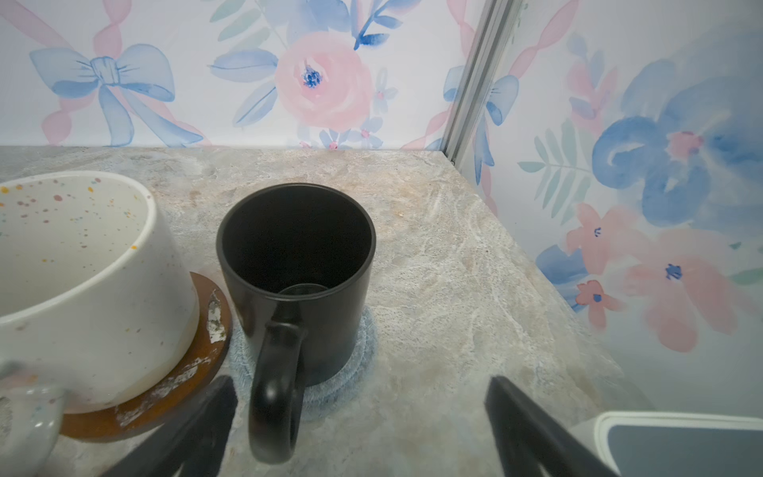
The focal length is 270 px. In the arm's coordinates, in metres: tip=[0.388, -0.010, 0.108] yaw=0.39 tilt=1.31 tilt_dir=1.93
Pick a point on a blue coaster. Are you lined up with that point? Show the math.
Blue coaster: pixel (363, 351)
Where the gripper would land if lowered straight down: (339, 460)
Error right in the picture ≈ 0.014 m
Error up in the picture ≈ 0.060 m
Picture right, in the arm's axes = (cos(yaw), sin(yaw)) = (cos(0.39), sin(0.39)) = (0.925, 0.380)
Picture up, in the arm's axes = (-sin(yaw), cos(yaw)) = (-0.380, 0.925)
Move = error right × picture right + error up × picture up = 0.014 × (0.925, 0.380) + 0.060 × (-0.380, 0.925) = (-0.010, 0.061) m
Goal = tip + move = (0.388, -0.010) + (-0.010, 0.061) = (0.378, 0.051) m
Length of the move = √((-0.010)² + 0.061²) = 0.062 m
Lined up (within 0.02 m)? 0.062 ≥ 0.02, so no
